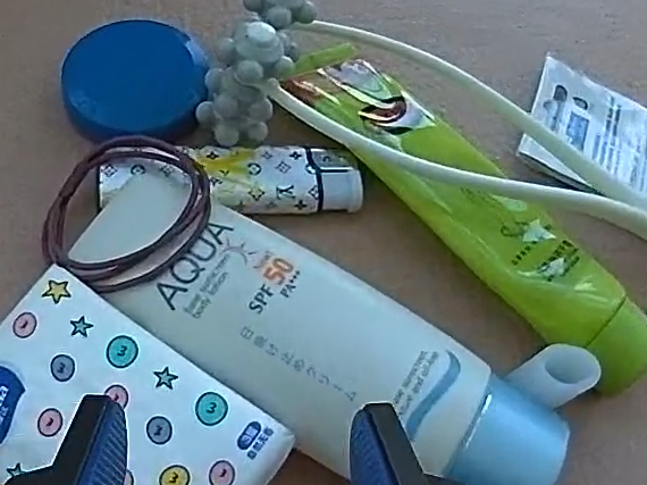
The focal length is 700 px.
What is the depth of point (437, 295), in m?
0.211
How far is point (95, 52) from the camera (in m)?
0.228
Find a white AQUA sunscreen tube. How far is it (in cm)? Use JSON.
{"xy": [268, 316], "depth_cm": 17.4}
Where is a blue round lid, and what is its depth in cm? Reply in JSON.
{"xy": [129, 74], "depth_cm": 22.6}
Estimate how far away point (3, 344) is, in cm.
16.3
